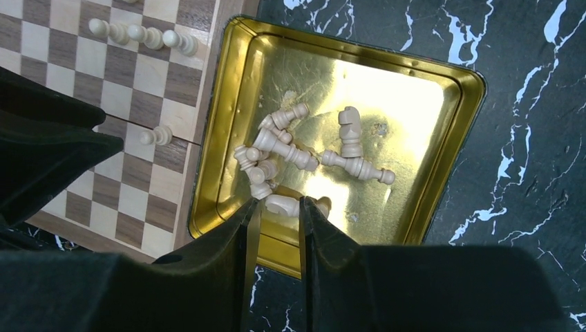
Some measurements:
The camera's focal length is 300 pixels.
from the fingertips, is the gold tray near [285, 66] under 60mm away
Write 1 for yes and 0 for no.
0
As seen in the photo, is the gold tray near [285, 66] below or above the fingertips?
above
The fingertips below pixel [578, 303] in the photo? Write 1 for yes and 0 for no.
0
